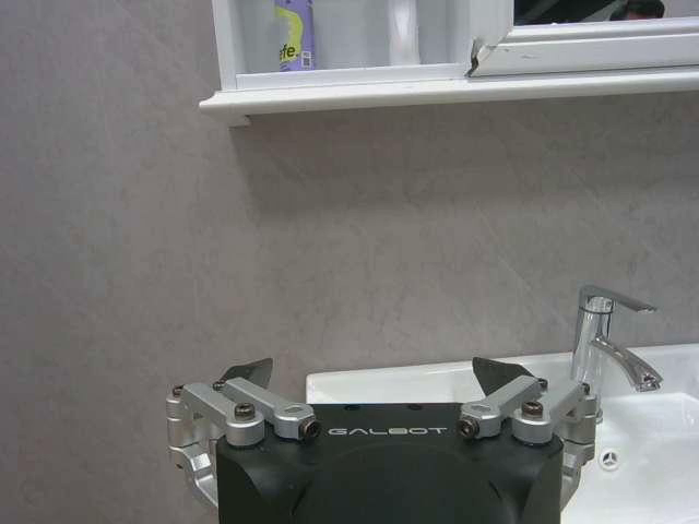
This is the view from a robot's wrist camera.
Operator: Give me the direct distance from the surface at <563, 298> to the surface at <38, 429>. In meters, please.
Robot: Roughly 0.830 m.
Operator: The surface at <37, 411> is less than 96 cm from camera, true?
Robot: Yep.
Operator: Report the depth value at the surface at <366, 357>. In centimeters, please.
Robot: Roughly 65.4 cm.
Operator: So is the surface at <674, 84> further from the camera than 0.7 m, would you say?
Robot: Nope.
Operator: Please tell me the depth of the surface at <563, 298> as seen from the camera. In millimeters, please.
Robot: Roughly 649 mm.
